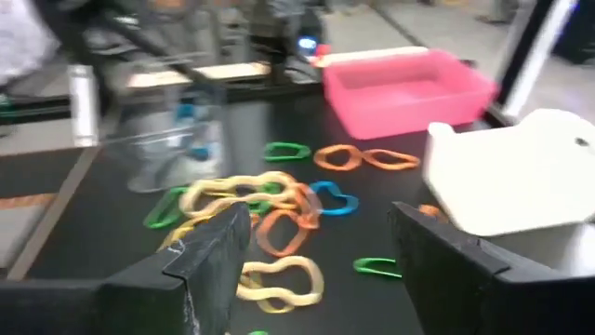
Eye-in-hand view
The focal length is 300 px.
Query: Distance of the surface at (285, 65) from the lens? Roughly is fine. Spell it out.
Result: Sixty-three centimetres.
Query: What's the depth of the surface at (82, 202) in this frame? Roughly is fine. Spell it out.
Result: Forty-four centimetres.
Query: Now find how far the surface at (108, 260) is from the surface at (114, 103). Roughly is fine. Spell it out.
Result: Forty centimetres.
